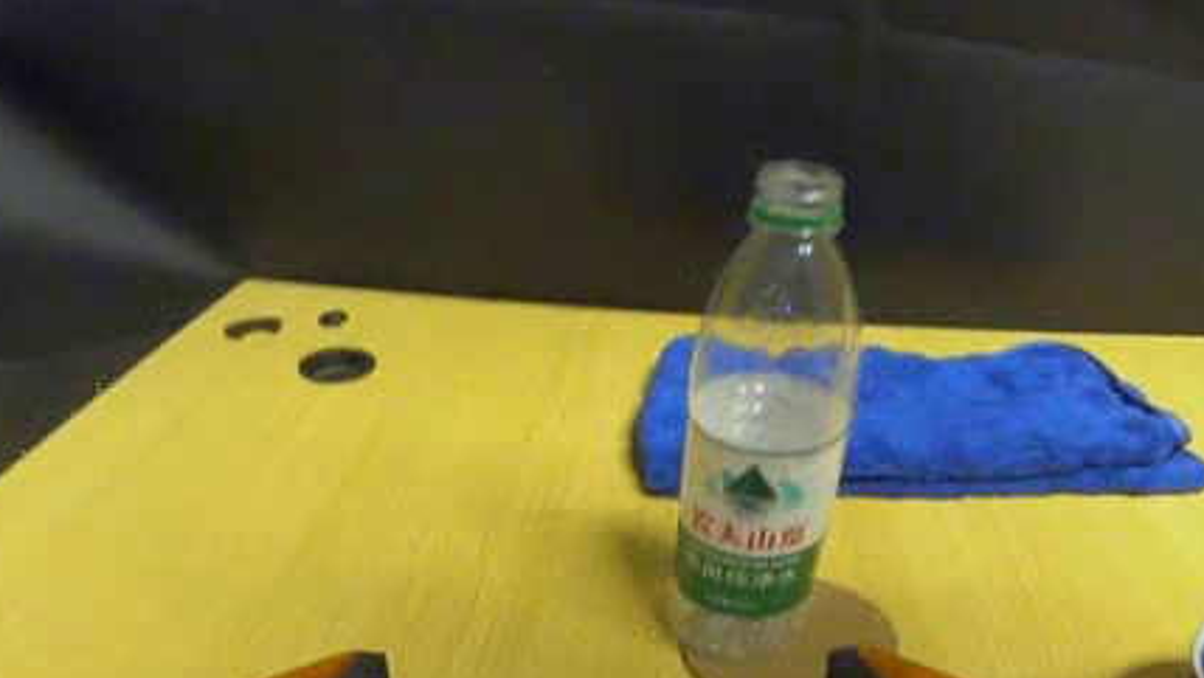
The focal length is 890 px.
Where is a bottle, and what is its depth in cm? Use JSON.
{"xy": [780, 327], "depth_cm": 30.2}
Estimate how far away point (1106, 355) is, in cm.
62.3
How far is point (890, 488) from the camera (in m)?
0.479
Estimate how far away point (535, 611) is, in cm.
39.0
